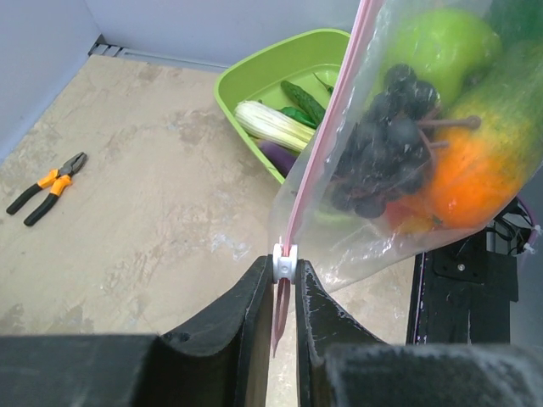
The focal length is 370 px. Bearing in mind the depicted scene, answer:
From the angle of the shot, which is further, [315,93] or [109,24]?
[109,24]

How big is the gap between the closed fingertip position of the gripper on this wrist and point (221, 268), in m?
0.39

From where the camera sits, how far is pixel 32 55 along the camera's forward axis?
27.62 inches

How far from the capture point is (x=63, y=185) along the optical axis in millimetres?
617

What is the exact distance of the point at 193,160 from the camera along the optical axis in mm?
630

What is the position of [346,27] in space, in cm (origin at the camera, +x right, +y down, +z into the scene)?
(13.5, -31.6, 64.6)

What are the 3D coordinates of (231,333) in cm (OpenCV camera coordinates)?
(-0.8, 2.7, 7.5)

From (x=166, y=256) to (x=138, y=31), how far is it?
1.755ft

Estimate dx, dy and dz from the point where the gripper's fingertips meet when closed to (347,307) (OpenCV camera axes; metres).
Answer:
(0.096, 0.114, 0.334)

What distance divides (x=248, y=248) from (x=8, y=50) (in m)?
0.54

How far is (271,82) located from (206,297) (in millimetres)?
399

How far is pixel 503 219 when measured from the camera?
19.90 inches

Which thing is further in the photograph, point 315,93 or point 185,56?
point 185,56

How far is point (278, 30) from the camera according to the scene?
27.45 inches

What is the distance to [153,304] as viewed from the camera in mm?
509

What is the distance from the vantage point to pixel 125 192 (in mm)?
609

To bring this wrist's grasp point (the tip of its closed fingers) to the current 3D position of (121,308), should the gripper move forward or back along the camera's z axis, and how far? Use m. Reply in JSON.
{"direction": "forward", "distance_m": 0.362}

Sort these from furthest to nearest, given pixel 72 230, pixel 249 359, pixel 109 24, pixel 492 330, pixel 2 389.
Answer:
1. pixel 109 24
2. pixel 72 230
3. pixel 492 330
4. pixel 249 359
5. pixel 2 389

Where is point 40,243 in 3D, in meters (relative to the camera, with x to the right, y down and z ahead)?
(-0.345, 0.060, 0.576)

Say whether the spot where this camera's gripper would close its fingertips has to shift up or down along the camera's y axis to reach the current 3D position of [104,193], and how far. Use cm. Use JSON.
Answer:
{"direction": "up", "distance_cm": 4.1}

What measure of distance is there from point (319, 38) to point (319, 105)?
141 millimetres

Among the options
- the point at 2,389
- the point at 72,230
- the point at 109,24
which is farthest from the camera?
the point at 109,24

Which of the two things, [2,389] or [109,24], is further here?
[109,24]

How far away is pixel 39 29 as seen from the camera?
70.3 centimetres

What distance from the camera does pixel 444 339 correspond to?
0.44m

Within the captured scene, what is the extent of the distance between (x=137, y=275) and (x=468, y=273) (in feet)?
1.51

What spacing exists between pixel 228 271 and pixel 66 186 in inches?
12.47
